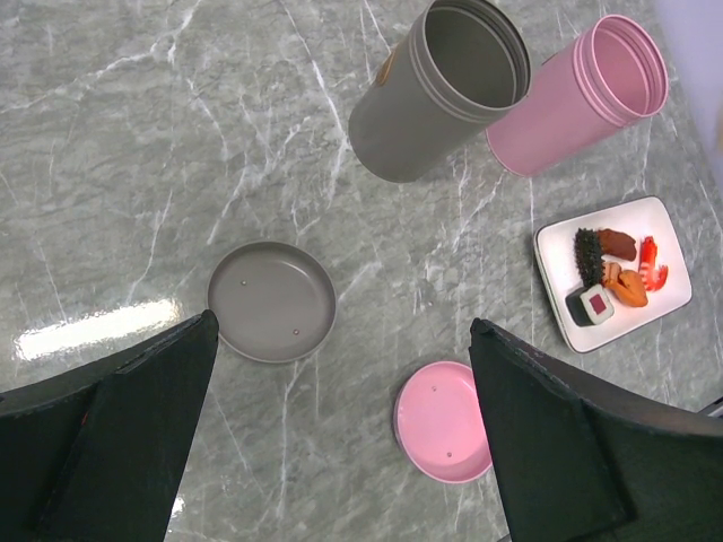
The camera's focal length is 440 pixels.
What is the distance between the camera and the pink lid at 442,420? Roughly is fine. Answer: about 44 cm
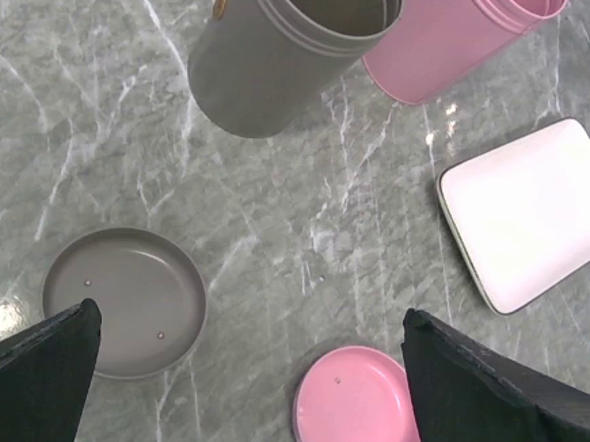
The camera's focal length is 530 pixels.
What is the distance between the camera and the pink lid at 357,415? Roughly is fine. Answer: about 43 cm
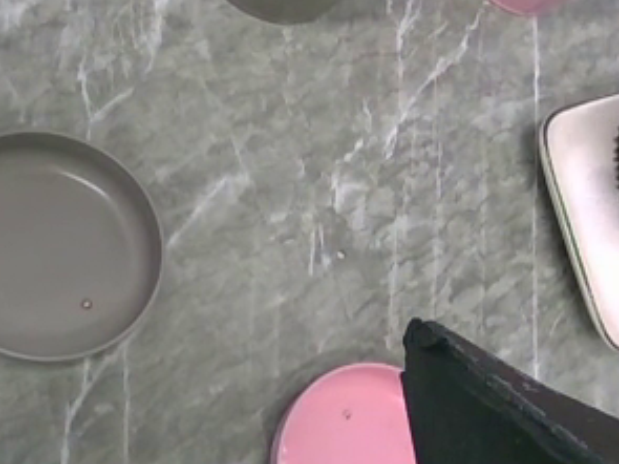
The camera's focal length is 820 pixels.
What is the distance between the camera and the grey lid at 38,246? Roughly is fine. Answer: about 38 cm
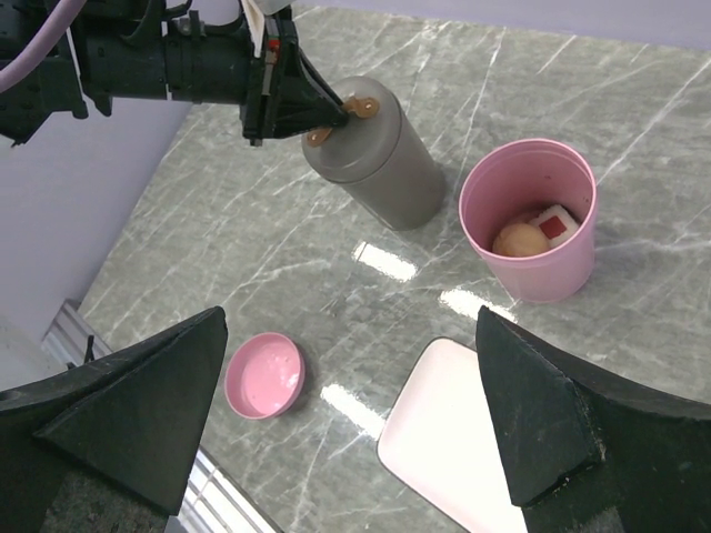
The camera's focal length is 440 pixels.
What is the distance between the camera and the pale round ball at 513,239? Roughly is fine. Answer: about 44 cm
